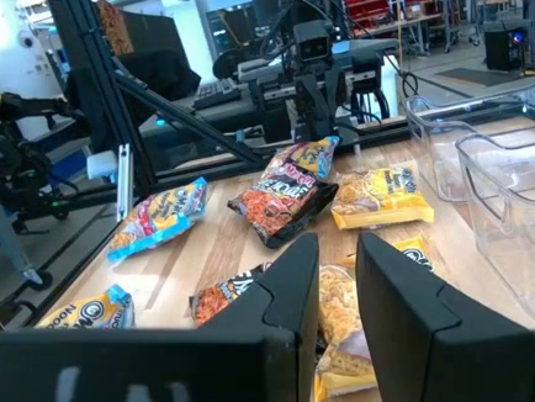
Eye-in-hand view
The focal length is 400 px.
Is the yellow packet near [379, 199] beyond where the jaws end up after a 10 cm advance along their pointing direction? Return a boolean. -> True
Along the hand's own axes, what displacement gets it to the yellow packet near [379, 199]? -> Move the gripper 7 cm to the right, 13 cm down and 34 cm forward.
